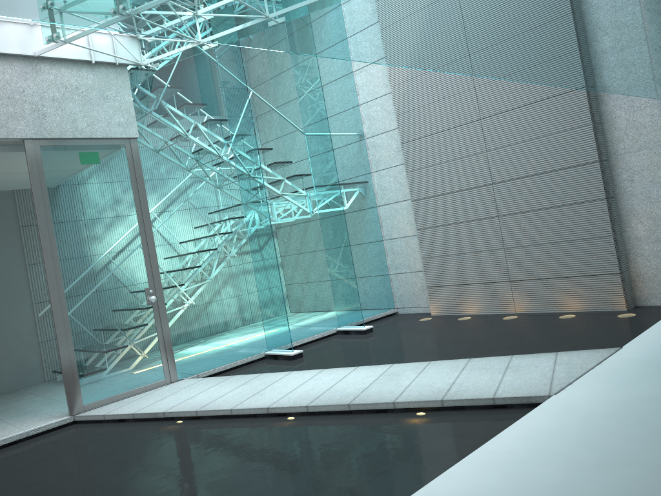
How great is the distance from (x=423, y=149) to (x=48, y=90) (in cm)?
349

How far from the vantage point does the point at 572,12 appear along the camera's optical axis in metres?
3.56

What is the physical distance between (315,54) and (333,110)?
14.8 feet

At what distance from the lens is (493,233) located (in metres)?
5.45

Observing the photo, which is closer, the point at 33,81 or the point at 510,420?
the point at 510,420

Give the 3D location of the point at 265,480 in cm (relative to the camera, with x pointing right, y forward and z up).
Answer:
(-29, 252, -111)

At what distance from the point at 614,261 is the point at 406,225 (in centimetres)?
230

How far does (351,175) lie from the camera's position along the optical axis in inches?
255

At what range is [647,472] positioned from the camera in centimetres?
189

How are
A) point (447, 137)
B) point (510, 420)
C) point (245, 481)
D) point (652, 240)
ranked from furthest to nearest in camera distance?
point (447, 137), point (652, 240), point (510, 420), point (245, 481)

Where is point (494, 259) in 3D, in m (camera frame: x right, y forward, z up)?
(1.57, 5.48, -0.30)

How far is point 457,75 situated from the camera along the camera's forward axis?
5.53m

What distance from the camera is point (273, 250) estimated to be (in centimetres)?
515

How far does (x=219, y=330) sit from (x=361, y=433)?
8.00ft

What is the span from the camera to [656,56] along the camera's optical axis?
447 cm

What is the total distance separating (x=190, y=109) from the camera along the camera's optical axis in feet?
17.0

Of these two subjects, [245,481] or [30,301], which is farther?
[30,301]

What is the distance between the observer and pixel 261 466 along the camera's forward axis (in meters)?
2.70

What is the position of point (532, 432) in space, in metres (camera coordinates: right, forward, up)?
(0.85, 2.39, -0.85)

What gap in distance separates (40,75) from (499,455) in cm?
405

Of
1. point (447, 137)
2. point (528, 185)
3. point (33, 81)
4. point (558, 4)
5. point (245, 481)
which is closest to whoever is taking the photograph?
point (245, 481)

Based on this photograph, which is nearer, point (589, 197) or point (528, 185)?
point (589, 197)

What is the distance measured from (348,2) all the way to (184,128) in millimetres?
3268
